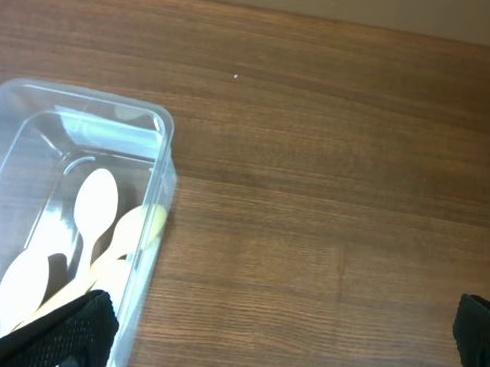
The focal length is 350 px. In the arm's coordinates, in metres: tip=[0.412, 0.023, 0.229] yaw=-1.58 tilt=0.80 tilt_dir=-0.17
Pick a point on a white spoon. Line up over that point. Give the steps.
White spoon: pixel (98, 194)
Going straight down, the gripper lands at: (241, 312)
Gap right in the picture ≈ -0.135 m
Gap up in the picture ≈ 0.099 m
Picture right, in the arm's axes = (cos(yaw), sin(yaw)) = (cos(-1.58), sin(-1.58)) = (-0.009, -1.000)
Picture up, in the arm's axes = (-sin(yaw), cos(yaw)) = (1.000, -0.009)
Move = gap right · picture right + gap up · picture up = -0.135 · (-0.009, -1.000) + 0.099 · (1.000, -0.009) = (0.100, 0.134) m
New position = tip + move = (0.412, 0.023) + (0.100, 0.134) = (0.512, 0.157) m
Length of the move = √(0.100² + 0.134²) = 0.167 m
Lined up before the move (within 0.02 m)? 0.167 ≥ 0.02, so no
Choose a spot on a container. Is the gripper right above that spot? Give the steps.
Container: pixel (68, 131)
Going straight down, the gripper lands at: (241, 312)
Gap right in the picture ≈ -0.164 m
Gap up in the picture ≈ 0.151 m
Picture right, in the arm's axes = (cos(yaw), sin(yaw)) = (cos(-1.58), sin(-1.58)) = (-0.009, -1.000)
Picture up, in the arm's axes = (-sin(yaw), cos(yaw)) = (1.000, -0.009)
Move = gap right · picture right + gap up · picture up = -0.164 · (-0.009, -1.000) + 0.151 · (1.000, -0.009) = (0.152, 0.163) m
New position = tip + move = (0.412, 0.023) + (0.152, 0.163) = (0.564, 0.186) m
Length of the move = √(0.152² + 0.163²) = 0.223 m
Lined up (within 0.02 m)? 0.223 ≥ 0.02, so no
